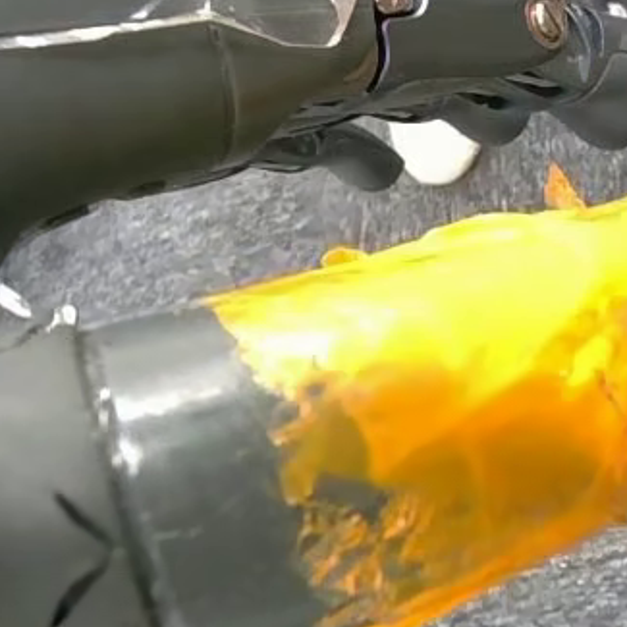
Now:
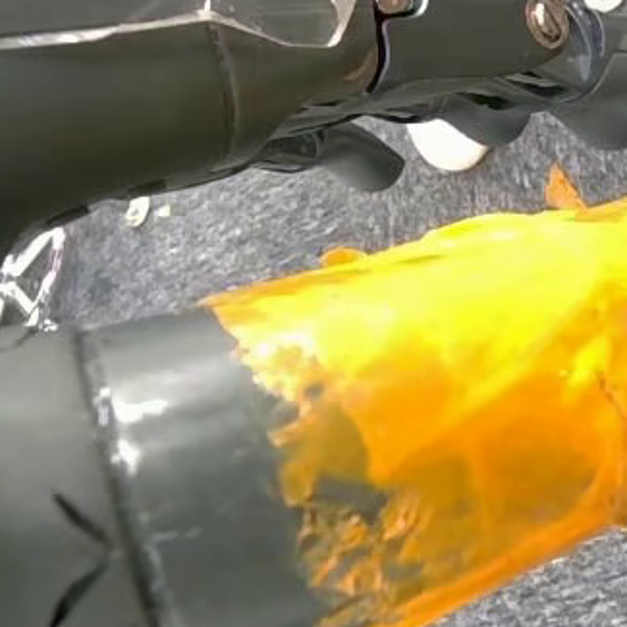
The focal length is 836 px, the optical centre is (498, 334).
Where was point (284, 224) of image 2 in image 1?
[254, 213]
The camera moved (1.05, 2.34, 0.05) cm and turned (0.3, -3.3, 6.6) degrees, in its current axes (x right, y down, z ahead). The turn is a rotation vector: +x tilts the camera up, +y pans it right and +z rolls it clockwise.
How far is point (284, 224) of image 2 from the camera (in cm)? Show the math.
In image 1: (254, 213)
Lens distortion: small
Corrected for the turn = (254, 213) rotated by (-0.3, 3.3, -6.6) degrees = (294, 245)
Parallax in y = 245 - 224 = 21 px
Pixels from centre = 245 - 334 = -89 px
Depth = (focal length * move down - pixels from centre * move ahead) / parallax = (836 * 2.34 - (-89) * 0.05) / 21 = (1956.24 - (-4.45)) / 21 = 1960.69 / 21 = 93.4 cm
